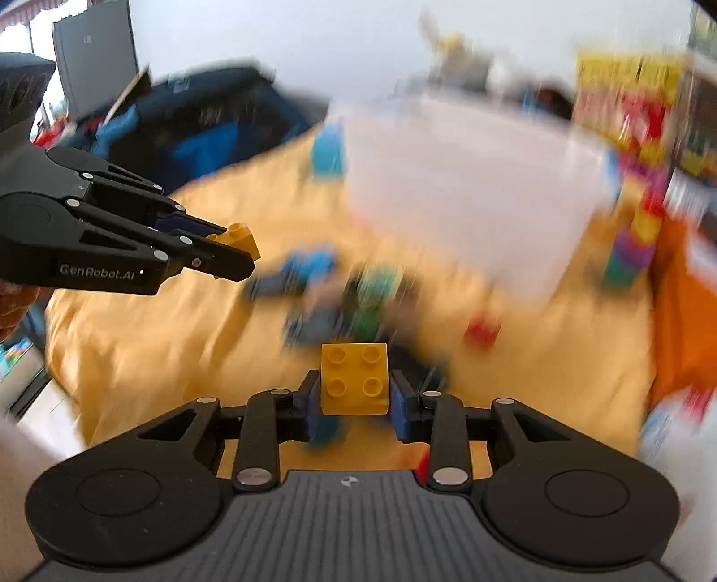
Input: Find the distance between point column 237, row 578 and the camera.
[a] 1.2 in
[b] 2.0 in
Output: [a]
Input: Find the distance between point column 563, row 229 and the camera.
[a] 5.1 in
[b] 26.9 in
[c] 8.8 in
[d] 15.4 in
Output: [c]
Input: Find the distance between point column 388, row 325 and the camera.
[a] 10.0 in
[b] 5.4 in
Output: [a]
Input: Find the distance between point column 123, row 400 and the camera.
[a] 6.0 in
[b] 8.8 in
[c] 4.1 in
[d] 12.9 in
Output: [b]
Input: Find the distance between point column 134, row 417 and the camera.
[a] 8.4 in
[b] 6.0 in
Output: [a]
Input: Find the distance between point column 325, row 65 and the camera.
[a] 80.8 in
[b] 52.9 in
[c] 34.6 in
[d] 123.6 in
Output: [c]
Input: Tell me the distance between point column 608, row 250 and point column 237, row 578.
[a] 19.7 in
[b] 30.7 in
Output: [a]
